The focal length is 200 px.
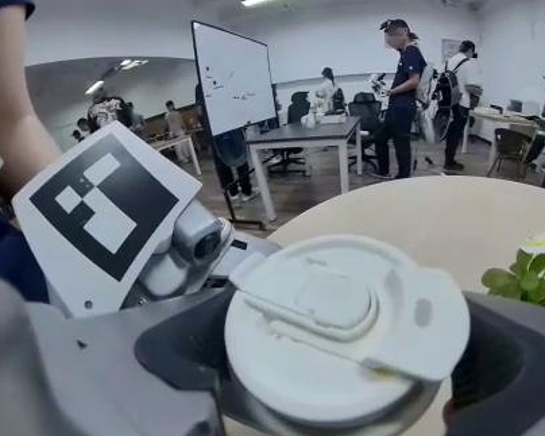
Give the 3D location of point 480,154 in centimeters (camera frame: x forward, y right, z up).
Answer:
(186.0, 296.5, 87.6)

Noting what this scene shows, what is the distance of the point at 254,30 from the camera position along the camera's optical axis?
10.541 feet

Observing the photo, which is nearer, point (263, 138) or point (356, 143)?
point (263, 138)

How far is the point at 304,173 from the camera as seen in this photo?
8.342 ft

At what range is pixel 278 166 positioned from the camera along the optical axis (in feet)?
9.248

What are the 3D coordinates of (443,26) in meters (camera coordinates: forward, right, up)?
(1.799, 2.750, 3.419)

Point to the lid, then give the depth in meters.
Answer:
(339, 323), 0.060 meters

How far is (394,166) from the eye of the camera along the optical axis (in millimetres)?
2094

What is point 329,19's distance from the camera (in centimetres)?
260.9

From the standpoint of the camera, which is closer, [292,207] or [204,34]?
[204,34]

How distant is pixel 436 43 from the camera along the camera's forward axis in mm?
2046

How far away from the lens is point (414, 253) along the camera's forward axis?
0.297 metres

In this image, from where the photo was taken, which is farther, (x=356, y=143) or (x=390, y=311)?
(x=356, y=143)

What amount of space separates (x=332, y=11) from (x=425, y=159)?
3.210m

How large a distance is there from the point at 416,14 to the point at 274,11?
8.827ft

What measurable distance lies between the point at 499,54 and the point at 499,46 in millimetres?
149

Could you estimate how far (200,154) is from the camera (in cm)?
415.3

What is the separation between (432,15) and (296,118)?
3344 mm
